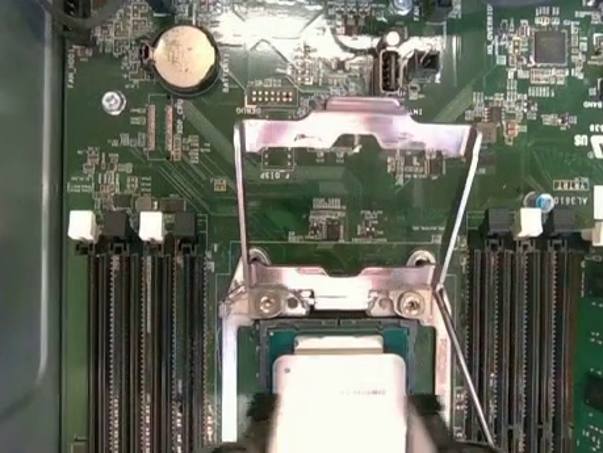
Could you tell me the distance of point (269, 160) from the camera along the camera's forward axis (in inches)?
6.79

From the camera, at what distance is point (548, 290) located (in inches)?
6.74

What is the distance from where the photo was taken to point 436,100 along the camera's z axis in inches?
6.82

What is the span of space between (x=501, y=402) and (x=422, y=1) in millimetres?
137

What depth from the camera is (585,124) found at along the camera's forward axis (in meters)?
0.174

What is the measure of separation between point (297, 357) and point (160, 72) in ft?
0.327

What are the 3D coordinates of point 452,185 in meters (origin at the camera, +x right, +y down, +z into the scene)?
(0.051, -0.014, 0.174)

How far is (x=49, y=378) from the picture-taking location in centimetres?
16.8

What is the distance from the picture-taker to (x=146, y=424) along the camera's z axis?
17.2 centimetres

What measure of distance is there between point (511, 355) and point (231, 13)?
0.147 metres

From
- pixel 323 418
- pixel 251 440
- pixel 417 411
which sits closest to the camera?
pixel 251 440

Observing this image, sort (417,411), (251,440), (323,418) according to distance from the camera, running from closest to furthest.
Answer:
1. (251,440)
2. (417,411)
3. (323,418)

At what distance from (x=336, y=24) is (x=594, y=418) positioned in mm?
151

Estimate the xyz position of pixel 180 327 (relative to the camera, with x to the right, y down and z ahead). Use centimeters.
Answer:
(-3.9, 3.3, 17.1)

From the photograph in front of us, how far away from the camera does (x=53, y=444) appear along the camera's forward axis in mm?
172

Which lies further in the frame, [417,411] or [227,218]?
[227,218]

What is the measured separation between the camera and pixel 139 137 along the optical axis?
171 mm

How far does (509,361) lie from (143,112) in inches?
5.78

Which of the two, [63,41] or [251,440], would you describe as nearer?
[251,440]

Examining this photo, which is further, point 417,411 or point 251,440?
point 417,411

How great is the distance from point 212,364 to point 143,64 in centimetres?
9.9

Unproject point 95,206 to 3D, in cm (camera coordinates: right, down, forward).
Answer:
(-6.7, -0.7, 17.2)

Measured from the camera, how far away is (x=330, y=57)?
172 millimetres
